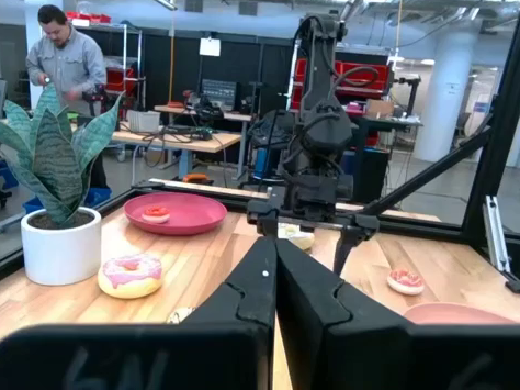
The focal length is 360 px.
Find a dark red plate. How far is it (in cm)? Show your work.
Location: (198, 212)
Endpoints: (125, 213), (226, 213)
Apparent size = 226 - 125 = 101 px
Real size ≈ 18.9 cm
Distance from the camera = focal length × real size / apparent size = 360 × 18.9 / 101 = 67.4 cm
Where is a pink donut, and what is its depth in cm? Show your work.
Location: (132, 273)
Endpoints: (98, 282), (161, 271)
Apparent size = √((161 - 98)² + (282 - 271)²) = 64 px
Real size ≈ 7.6 cm
Distance from the camera = focal length × real size / apparent size = 360 × 7.6 / 64 = 42.8 cm
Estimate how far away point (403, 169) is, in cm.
422.0
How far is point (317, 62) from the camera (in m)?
0.594
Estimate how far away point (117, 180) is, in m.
3.272
